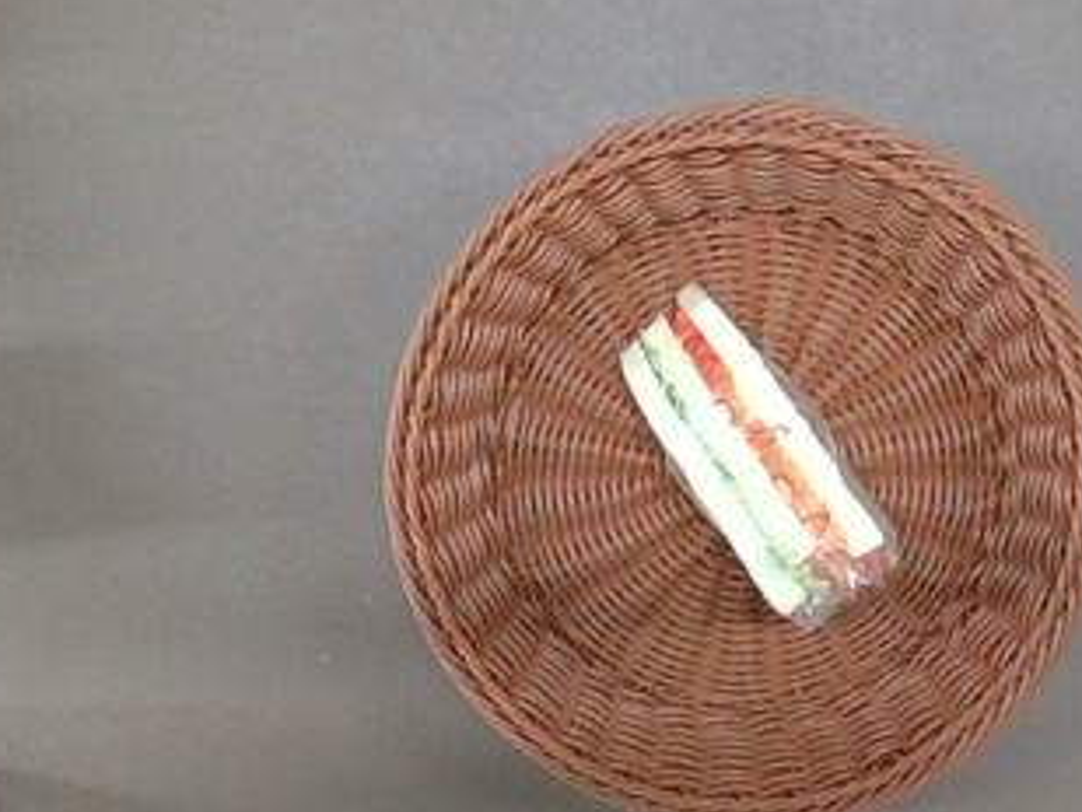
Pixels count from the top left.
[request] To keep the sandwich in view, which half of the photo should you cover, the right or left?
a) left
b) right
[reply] a
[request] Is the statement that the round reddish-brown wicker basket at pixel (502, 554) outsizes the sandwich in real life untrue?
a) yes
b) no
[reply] b
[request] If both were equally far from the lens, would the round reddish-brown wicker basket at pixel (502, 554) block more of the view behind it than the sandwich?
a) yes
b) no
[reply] a
